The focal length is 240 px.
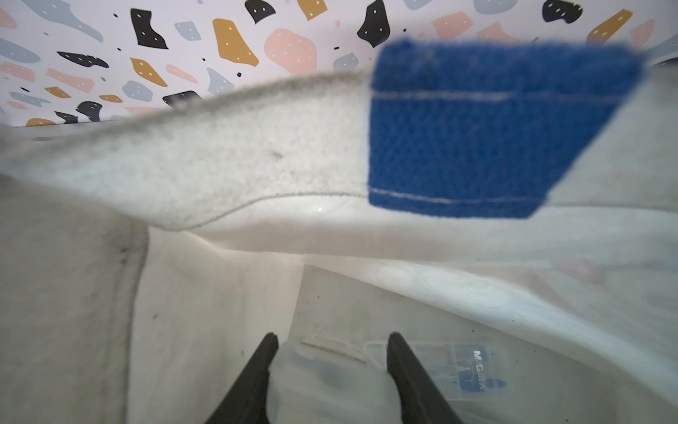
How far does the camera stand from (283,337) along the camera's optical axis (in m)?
0.158

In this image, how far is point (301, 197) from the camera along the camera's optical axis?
6.1cm

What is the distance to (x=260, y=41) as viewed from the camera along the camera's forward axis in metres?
0.251

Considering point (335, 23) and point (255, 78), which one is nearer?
point (335, 23)

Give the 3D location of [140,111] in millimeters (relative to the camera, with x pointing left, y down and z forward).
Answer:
(285, -135, 348)

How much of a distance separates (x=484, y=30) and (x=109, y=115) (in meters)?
0.505

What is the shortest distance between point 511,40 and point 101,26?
416 millimetres

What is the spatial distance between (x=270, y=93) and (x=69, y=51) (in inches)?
15.18

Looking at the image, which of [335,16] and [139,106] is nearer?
[335,16]

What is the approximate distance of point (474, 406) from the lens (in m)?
0.209

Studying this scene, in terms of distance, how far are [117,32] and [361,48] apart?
251mm

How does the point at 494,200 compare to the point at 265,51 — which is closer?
the point at 494,200

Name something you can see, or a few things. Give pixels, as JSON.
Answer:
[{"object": "clear compass case", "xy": [329, 385]}]

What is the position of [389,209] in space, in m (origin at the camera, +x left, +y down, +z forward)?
(-0.014, 0.000, 0.061)

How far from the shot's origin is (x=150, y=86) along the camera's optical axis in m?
0.307

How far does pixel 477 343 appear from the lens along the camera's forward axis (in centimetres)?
22.0

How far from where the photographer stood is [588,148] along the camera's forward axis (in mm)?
43

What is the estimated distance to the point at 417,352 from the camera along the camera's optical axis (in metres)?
0.224
